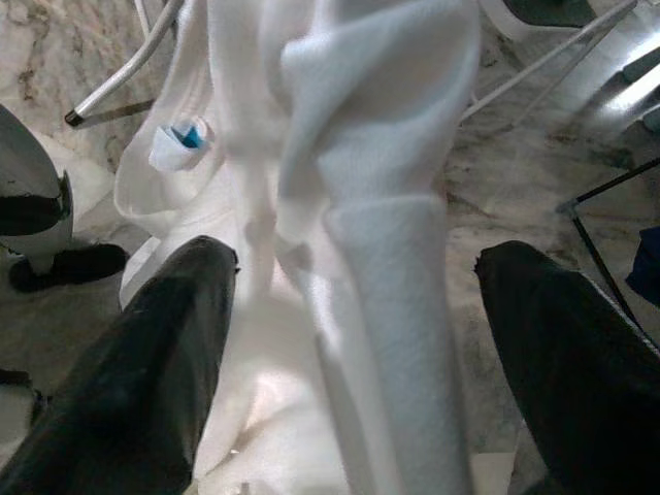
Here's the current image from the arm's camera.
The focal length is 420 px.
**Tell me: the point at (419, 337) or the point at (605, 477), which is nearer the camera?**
the point at (605, 477)

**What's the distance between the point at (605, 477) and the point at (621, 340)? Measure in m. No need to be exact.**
around 0.02 m

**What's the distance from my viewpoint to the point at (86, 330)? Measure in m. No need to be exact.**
around 0.75 m

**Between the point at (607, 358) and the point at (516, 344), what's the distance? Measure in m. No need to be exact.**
around 0.02 m

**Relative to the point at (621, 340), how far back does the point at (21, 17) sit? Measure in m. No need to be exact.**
around 0.87 m

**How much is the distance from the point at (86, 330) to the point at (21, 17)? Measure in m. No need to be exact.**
around 0.73 m

